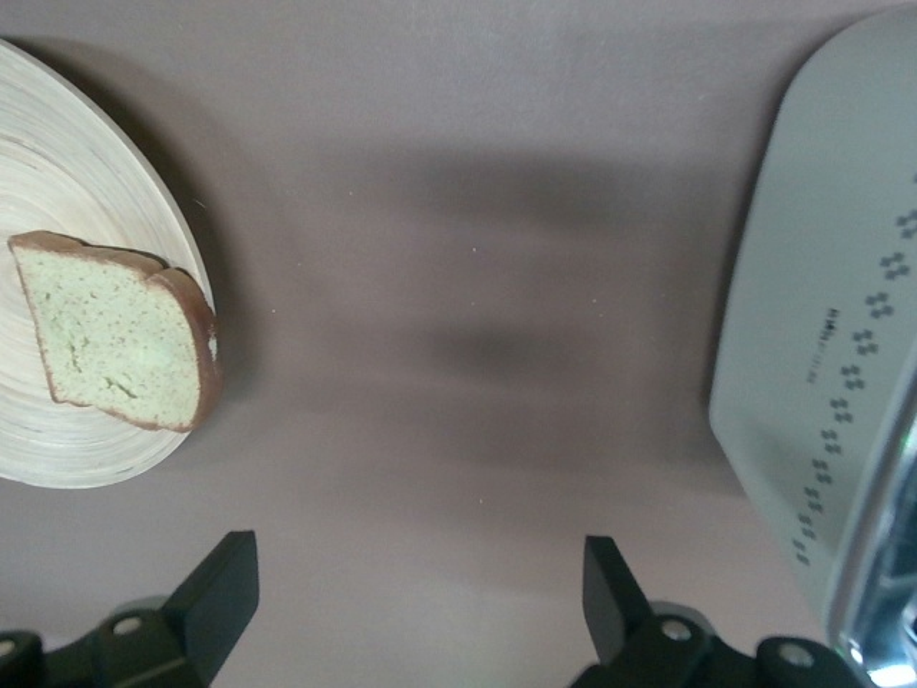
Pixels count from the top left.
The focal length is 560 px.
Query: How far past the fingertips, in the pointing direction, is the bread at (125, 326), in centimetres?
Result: 18.0cm
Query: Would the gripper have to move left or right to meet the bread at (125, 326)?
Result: left
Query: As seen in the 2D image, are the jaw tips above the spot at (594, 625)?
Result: yes
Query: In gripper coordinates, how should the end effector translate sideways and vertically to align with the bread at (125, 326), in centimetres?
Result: 19.2cm to the left, 5.2cm up
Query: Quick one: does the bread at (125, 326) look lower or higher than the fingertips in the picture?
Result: higher
